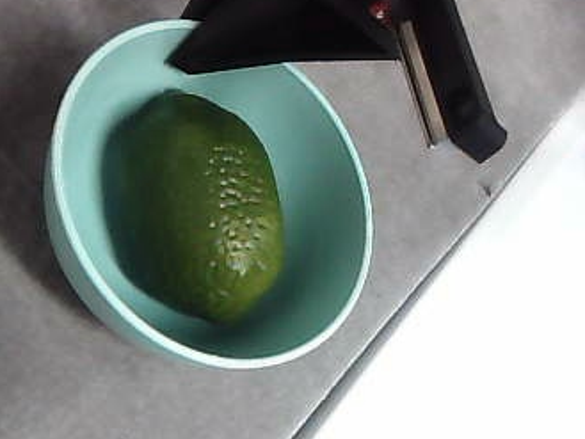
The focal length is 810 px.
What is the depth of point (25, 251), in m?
0.283
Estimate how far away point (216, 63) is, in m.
0.284
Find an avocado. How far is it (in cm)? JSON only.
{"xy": [198, 205], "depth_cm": 26.5}
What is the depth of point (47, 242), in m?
0.289
